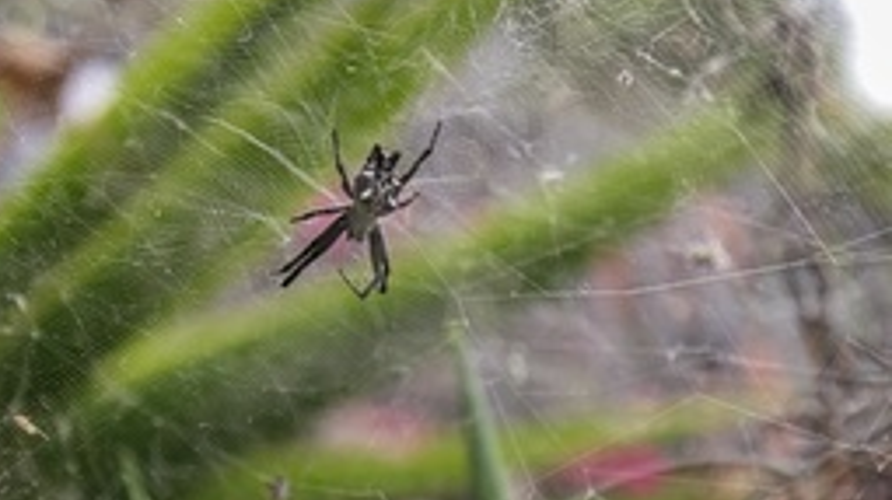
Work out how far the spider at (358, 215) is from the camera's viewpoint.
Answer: Looks like 17.9 inches.
